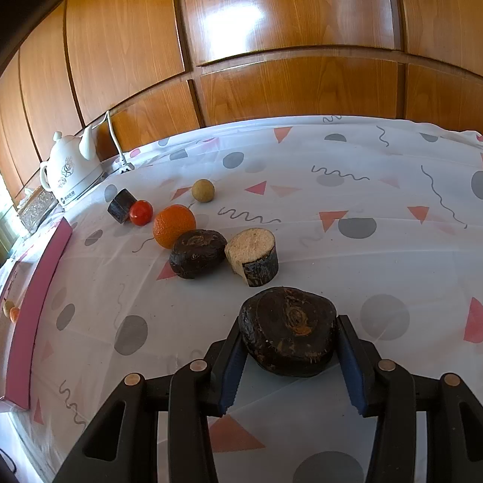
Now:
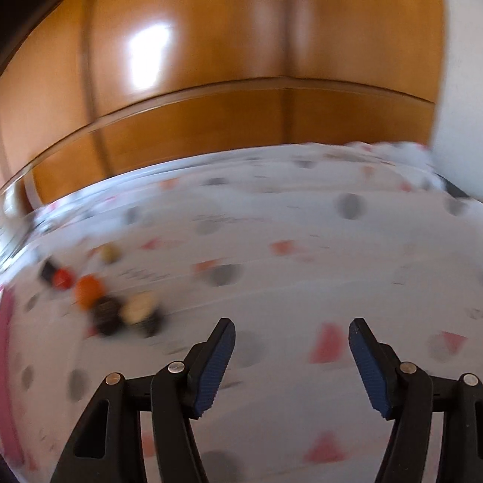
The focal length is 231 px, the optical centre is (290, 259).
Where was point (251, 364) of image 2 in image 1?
[393, 336]
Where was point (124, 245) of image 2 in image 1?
[223, 186]
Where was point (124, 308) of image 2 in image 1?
[223, 245]
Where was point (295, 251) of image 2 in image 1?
[431, 218]
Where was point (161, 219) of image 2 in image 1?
[269, 167]
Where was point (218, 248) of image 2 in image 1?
[344, 201]
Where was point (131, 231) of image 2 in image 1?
[232, 174]
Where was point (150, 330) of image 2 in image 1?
[254, 277]
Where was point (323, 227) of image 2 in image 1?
[454, 201]
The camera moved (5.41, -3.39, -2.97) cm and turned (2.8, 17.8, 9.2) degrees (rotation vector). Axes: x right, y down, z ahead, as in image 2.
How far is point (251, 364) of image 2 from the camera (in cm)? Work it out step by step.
Same point in image 1: (393, 336)
Lens distortion: too large to triangulate
Estimated depth ≈ 15.3 cm
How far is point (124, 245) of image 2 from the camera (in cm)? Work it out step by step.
Same point in image 1: (223, 186)
Lens distortion: too large to triangulate
Estimated depth ≈ 24.5 cm
